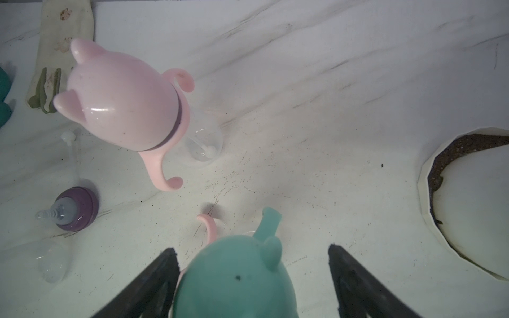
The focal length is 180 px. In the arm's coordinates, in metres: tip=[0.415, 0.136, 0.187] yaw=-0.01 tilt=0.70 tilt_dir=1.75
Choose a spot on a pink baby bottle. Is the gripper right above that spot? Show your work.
Pink baby bottle: at (126, 102)
Going straight down, the gripper lands at: (252, 257)
Error right in the picture: about -0.086 m
Error up in the picture: about 0.086 m
Picture right, in the arm's axes = (cos(yaw), sin(yaw)) = (cos(-0.01), sin(-0.01)) = (1.000, -0.010)
Picture up, in the arm's axes = (-sin(yaw), cos(yaw)) = (0.010, 1.000)
Move = error right * picture right + error up * picture up = -0.086 * (1.000, -0.010) + 0.086 * (0.010, 1.000) = (-0.085, 0.087) m
New position = tip + move = (0.415, 0.136) + (-0.085, 0.087) = (0.330, 0.223) m
Length of the move = sqrt((-0.085)^2 + 0.087^2) = 0.122 m
Lined up (within 0.02 m)? 0.122 >= 0.02, so no
